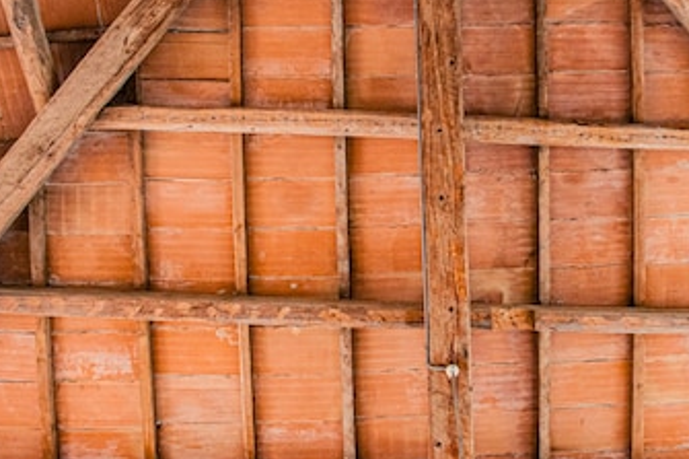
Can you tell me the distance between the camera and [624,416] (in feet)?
14.0

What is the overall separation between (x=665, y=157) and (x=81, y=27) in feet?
10.7

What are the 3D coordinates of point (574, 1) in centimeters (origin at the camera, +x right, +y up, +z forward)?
(127, 126, 395)

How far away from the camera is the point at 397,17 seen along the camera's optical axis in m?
4.07

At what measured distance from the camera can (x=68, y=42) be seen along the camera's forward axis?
4135mm

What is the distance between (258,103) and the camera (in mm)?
4219

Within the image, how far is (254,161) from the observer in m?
4.26

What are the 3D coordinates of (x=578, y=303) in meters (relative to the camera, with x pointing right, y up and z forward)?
(1.34, -0.42, 4.19)

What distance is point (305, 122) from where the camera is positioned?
4017 millimetres

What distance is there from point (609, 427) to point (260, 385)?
6.65ft

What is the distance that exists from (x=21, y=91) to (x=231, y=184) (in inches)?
47.5

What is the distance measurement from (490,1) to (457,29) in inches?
33.8

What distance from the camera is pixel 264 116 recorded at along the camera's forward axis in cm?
403

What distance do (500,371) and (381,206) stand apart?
117cm

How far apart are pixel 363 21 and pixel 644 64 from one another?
1582 millimetres

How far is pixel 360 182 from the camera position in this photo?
4.22m

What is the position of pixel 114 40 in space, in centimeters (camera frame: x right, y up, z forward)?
(-112, 94, 379)

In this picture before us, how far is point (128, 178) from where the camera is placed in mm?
4308
